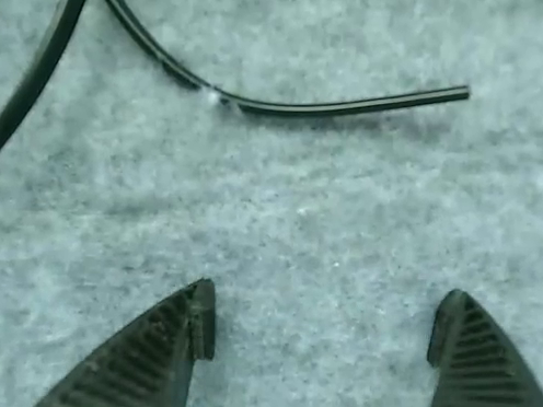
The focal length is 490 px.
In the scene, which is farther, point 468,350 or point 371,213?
point 371,213

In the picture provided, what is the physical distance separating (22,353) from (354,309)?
0.274 feet

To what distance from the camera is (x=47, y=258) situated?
0.403ft

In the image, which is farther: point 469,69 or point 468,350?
point 469,69

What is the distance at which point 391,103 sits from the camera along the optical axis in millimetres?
115

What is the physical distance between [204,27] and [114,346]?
0.257 ft

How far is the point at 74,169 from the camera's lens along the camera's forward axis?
0.123 metres

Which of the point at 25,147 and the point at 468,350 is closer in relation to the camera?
the point at 468,350

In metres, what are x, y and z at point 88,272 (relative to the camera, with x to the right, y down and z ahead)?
(-0.046, 0.017, 0.122)

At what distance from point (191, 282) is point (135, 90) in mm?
50

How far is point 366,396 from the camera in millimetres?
119

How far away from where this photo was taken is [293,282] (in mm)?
121

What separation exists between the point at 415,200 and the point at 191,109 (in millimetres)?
59

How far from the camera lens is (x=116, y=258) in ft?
0.401

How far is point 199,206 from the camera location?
4.81 inches

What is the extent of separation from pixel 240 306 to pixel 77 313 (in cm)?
4.1

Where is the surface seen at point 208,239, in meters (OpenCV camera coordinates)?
(-0.016, 0.009, 0.122)

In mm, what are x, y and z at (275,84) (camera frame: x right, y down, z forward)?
(1, -29, 122)

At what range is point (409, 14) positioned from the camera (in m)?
0.122

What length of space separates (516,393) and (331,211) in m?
0.053

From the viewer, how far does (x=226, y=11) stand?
4.86 inches
